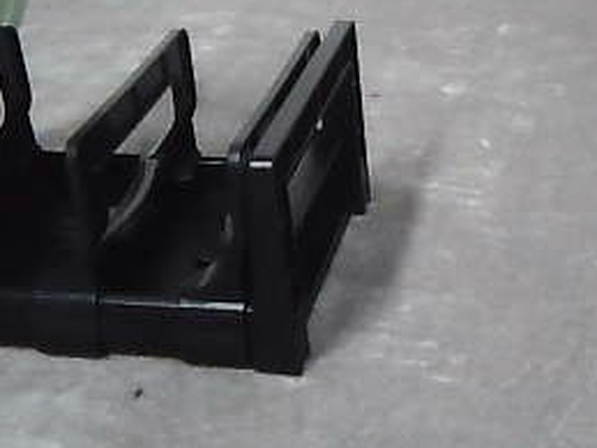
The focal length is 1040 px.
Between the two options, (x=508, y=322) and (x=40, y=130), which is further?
(x=40, y=130)

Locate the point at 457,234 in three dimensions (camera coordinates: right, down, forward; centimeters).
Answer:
(6.3, 0.4, 40.7)

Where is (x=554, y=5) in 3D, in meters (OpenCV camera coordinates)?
(0.150, -0.128, 0.610)

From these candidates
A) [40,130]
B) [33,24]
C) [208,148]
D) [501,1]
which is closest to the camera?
[208,148]

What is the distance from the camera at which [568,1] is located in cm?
61.1

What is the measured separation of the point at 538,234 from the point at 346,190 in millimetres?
78

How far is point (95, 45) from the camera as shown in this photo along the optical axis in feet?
2.062

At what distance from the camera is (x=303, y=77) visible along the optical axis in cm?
35.8

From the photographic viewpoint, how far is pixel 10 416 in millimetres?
341

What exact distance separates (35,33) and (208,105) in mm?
166

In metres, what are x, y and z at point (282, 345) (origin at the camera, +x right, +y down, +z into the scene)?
(-0.005, 0.040, 0.340)

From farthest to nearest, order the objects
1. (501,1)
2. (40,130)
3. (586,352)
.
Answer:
(501,1)
(40,130)
(586,352)

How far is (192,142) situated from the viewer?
1.454ft

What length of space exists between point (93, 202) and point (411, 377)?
11.9cm

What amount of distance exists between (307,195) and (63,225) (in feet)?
0.357

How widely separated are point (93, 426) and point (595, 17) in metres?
0.389

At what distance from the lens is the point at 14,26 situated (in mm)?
446

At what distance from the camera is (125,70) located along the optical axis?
59.3cm

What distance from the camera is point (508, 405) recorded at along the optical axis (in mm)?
317

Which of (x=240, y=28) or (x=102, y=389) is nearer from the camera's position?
(x=102, y=389)

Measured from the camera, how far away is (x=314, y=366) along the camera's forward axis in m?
0.347

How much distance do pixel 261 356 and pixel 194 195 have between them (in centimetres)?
10.9
